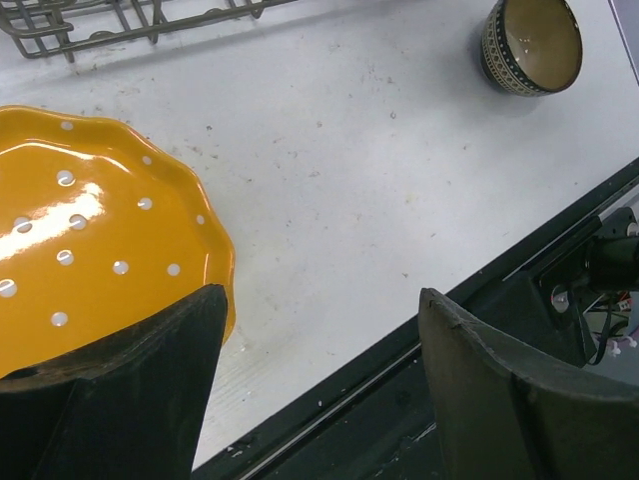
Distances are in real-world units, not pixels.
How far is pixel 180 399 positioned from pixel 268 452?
26.2 cm

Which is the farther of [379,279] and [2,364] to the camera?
[379,279]

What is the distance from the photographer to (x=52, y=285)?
24.5cm

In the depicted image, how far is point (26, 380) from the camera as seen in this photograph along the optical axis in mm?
70

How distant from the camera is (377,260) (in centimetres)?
38.8

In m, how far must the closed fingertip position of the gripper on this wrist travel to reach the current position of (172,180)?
0.164

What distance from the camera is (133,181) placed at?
0.878ft

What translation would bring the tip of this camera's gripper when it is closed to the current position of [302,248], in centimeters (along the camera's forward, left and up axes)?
(21.0, 1.5, 1.2)

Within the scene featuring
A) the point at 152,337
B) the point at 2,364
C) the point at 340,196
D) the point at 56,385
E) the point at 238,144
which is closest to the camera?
the point at 56,385

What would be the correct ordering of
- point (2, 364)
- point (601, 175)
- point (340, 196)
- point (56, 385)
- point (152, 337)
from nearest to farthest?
point (56, 385)
point (152, 337)
point (2, 364)
point (340, 196)
point (601, 175)

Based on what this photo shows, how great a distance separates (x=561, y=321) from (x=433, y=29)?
343 mm

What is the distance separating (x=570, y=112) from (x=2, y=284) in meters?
0.575

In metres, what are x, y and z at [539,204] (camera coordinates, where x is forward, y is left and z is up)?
(0.476, -0.249, 0.040)

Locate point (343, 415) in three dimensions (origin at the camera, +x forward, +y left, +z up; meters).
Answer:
(0.365, -0.021, -0.149)

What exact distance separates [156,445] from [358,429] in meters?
0.304

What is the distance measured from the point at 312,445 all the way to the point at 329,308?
11.2 cm

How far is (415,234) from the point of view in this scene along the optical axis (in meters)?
0.406

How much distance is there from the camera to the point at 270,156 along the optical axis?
0.356m

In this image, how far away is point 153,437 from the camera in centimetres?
9.3

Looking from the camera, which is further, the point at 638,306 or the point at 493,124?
the point at 638,306

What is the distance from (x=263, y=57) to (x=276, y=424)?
0.976 feet

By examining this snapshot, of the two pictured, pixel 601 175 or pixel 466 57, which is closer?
pixel 466 57

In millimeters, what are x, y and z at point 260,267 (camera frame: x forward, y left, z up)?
(344, 46, -22)

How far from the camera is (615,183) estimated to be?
537mm

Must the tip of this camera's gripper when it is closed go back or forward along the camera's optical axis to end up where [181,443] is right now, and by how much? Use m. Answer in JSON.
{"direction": "back", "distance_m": 0.040}

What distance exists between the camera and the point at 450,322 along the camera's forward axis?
0.348ft

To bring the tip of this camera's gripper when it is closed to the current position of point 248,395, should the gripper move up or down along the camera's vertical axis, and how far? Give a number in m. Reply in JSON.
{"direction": "down", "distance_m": 0.101}
